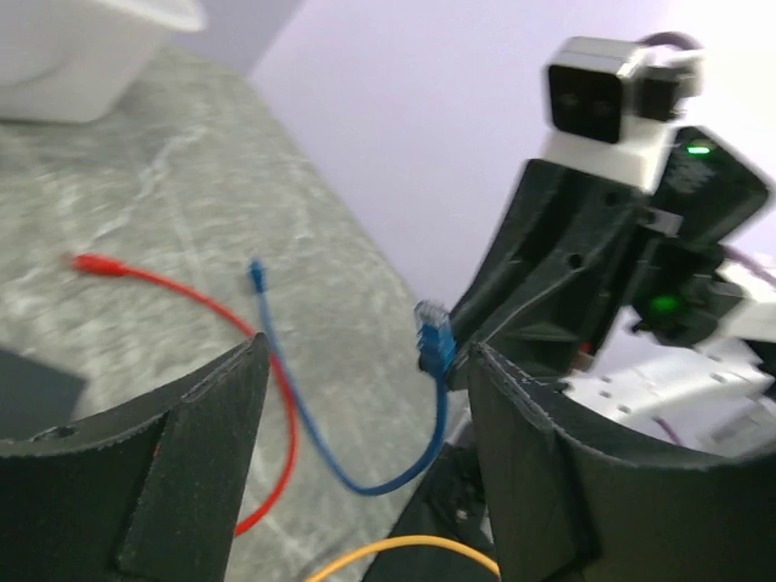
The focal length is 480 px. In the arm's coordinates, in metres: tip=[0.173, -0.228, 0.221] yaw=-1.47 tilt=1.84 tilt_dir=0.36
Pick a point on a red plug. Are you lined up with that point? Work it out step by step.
Red plug: at (90, 263)
Spot straight below the gripper: below the picture
Gap right in the picture ≈ -0.112 m
Gap up in the picture ≈ 0.190 m
Picture right, in the arm's axes = (cos(yaw), sin(yaw)) = (cos(-1.47), sin(-1.47)) = (0.101, -0.995)
Picture up, in the arm's axes = (-sin(yaw), cos(yaw)) = (0.995, 0.101)
Move = gap right × picture right + gap up × picture up = -0.112 × (0.101, -0.995) + 0.190 × (0.995, 0.101) = (0.178, 0.131) m
New position = tip + move = (0.173, -0.228) + (0.178, 0.131) = (0.351, -0.097) m
Distance to move = √(0.178² + 0.131²) = 0.221 m
Lined up (within 0.02 m)? 0.221 ≥ 0.02, so no
